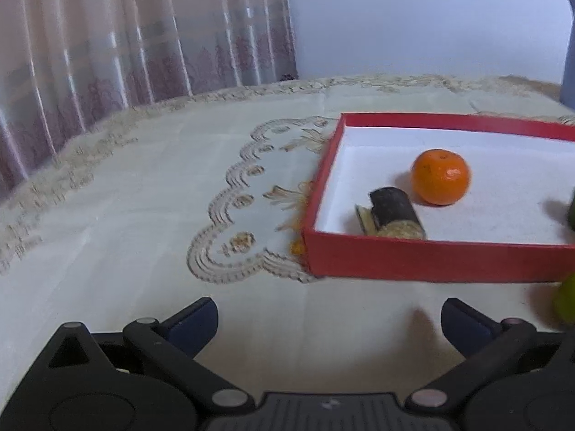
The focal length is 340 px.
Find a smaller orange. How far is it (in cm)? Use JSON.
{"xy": [439, 172], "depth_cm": 22.2}
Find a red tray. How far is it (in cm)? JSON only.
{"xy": [520, 162], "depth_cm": 28.5}
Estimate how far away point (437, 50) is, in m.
1.015
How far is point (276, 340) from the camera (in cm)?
16.1
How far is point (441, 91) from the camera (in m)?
0.489
